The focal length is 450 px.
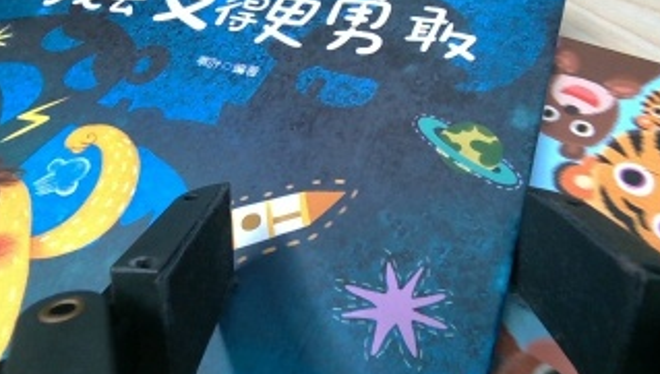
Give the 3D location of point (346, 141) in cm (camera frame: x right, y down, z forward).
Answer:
(0.4, -1.2, 11.7)

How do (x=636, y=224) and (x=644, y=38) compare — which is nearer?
(x=636, y=224)

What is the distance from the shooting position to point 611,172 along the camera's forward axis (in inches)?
5.10

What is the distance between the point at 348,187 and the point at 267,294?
31mm

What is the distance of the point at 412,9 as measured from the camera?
0.16 meters

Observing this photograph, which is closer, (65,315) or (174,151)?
(65,315)

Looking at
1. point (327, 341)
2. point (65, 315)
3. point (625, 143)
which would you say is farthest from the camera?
point (625, 143)

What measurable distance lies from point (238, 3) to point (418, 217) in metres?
0.12

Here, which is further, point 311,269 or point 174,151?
point 174,151

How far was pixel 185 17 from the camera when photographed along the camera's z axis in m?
0.17

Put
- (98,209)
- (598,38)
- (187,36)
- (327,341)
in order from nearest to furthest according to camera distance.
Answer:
(327,341)
(98,209)
(187,36)
(598,38)

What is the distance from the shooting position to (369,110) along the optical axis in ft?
0.41

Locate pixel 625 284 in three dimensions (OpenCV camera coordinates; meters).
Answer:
(0.043, 0.014, 0.065)

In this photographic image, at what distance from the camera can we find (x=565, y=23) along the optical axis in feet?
0.63

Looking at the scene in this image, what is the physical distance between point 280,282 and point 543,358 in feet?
0.20

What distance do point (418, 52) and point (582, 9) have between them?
10.3cm

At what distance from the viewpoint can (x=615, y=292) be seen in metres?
0.07

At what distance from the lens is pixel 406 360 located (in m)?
0.08

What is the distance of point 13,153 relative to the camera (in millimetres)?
129

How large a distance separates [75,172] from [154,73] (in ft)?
0.15

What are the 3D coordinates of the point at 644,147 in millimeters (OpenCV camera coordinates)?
(95, -12, 134)

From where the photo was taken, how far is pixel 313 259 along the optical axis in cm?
9.6

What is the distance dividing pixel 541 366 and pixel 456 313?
3.2cm
